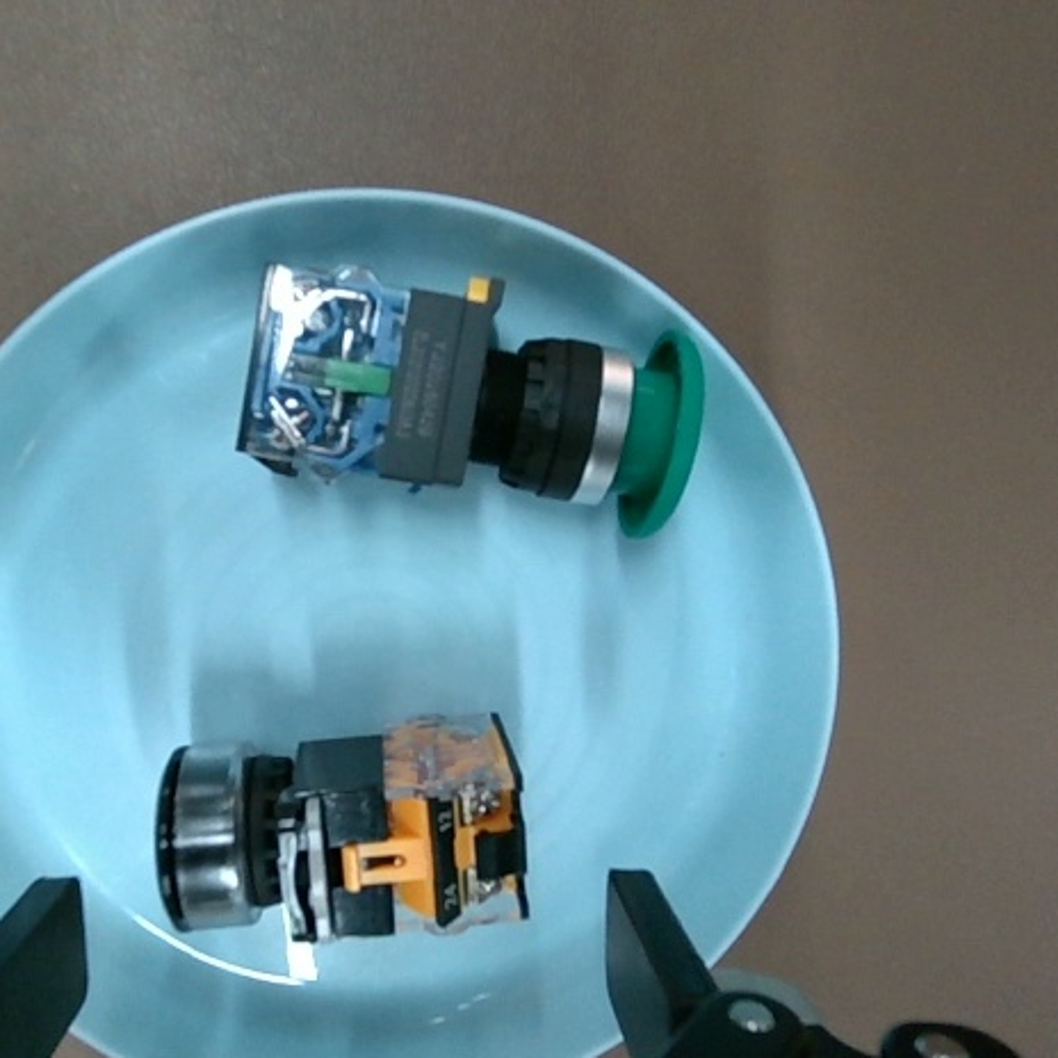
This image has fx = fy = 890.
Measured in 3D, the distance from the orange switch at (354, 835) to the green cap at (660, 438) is 9 cm.
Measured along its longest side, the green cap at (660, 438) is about 4 cm.
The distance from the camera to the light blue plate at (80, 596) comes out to 18 cm.
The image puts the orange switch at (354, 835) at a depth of 16 cm.
